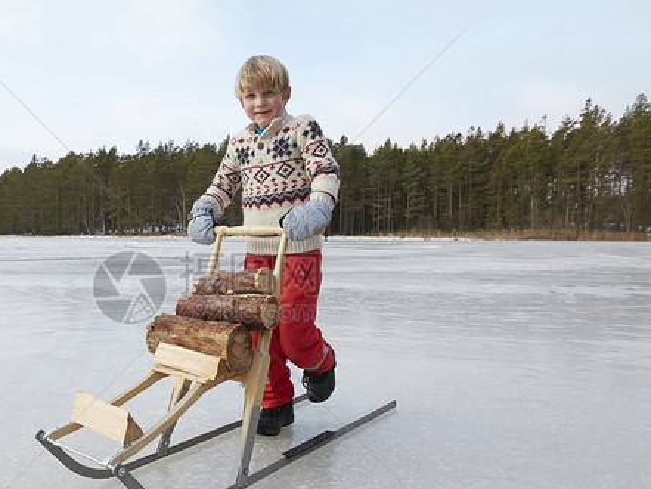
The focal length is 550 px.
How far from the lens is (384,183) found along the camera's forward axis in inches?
2659

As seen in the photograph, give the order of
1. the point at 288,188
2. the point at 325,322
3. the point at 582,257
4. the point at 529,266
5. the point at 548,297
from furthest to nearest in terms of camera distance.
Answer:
the point at 582,257
the point at 529,266
the point at 548,297
the point at 325,322
the point at 288,188

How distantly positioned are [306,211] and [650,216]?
187 ft

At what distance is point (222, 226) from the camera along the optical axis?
242cm

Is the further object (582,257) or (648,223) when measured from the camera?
(648,223)

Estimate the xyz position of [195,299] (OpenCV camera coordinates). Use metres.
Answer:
(-0.51, 0.21, 2.10)

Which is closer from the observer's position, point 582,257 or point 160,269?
point 160,269

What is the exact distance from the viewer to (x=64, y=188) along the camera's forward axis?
238 ft

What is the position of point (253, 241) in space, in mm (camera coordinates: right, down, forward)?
(-371, -18, 2770)

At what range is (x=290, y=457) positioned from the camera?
2243mm

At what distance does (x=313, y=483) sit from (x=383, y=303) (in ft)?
17.5

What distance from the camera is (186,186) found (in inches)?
2089

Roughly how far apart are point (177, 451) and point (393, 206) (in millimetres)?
68971

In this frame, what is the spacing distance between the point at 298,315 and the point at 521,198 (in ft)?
207

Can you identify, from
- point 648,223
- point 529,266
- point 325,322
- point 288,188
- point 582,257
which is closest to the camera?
point 288,188

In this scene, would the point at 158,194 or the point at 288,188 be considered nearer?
the point at 288,188

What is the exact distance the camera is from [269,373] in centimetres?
262

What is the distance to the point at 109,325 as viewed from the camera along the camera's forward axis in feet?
16.8

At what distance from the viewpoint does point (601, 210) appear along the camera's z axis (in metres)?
56.2

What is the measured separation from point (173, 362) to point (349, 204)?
6378 cm

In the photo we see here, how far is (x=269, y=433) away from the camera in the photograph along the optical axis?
2.63m

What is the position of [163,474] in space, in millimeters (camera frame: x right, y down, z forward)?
(-632, 901, 2033)

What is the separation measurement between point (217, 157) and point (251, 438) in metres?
54.7
